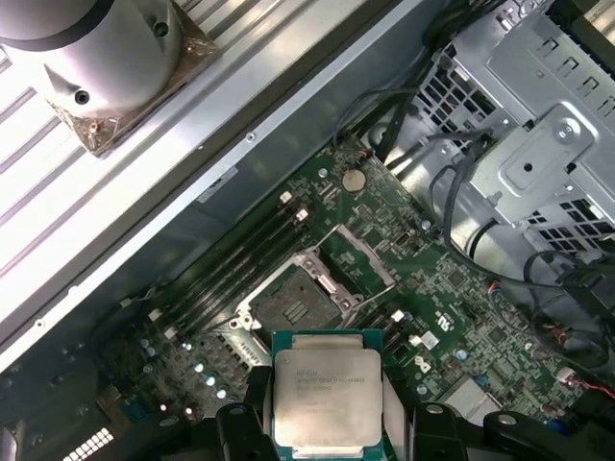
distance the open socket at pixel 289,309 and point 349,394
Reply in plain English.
The open socket at pixel 289,309 and point 349,394 sit about 17.9 cm from each other.

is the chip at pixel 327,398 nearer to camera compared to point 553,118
Yes.

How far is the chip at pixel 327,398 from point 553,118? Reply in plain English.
As the crow flies, the chip at pixel 327,398 to point 553,118 is 23.8 cm.

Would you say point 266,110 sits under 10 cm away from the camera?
No.

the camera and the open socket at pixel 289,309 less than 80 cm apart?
Yes.

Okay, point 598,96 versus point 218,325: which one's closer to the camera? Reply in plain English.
From the camera's viewpoint, the closer of point 598,96 and point 218,325 is point 598,96.

